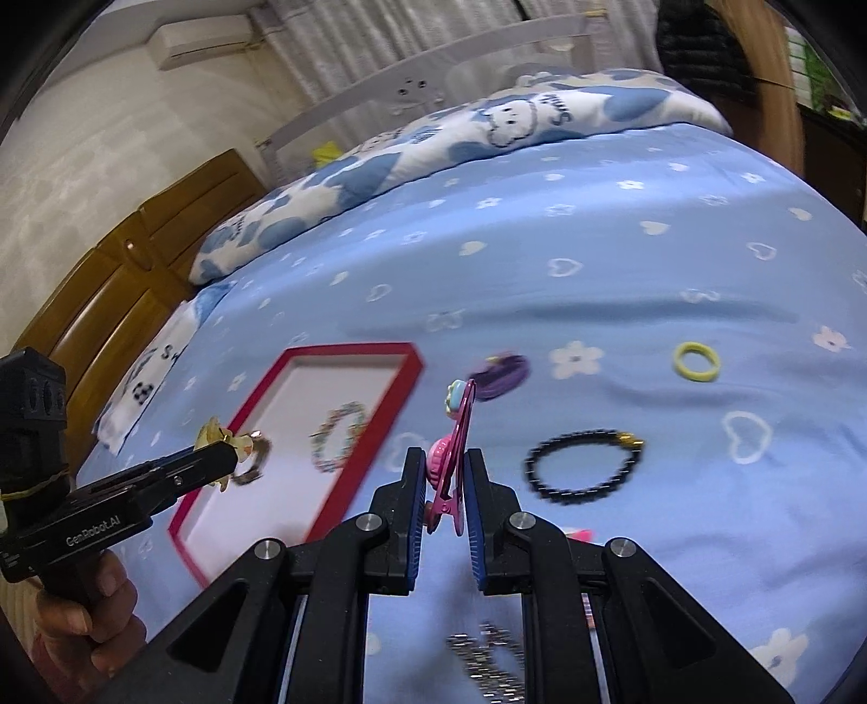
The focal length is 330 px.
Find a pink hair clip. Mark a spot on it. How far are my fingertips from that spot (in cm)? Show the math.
Where the fingertips would meet: pixel (442, 463), depth ≈ 12.9 cm
Pink hair clip: pixel (447, 453), depth ≈ 12.2 cm
Ahead = object depth - fingertip depth = 12.2 - 12.9 = -0.7 cm
Right of the fingertips ≈ 0.2 cm
Down from the fingertips ≈ -0.6 cm
Straight-line distance = sqrt(ahead^2 + right^2 + down^2) = sqrt((-0.7)^2 + 0.2^2 + (-0.6)^2) = 0.9 cm
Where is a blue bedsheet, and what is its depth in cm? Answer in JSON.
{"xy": [591, 255], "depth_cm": 32.8}
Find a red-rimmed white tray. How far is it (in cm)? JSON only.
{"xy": [296, 502], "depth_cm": 25.7}
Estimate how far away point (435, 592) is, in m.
0.17
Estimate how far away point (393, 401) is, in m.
0.28
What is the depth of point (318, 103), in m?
1.18
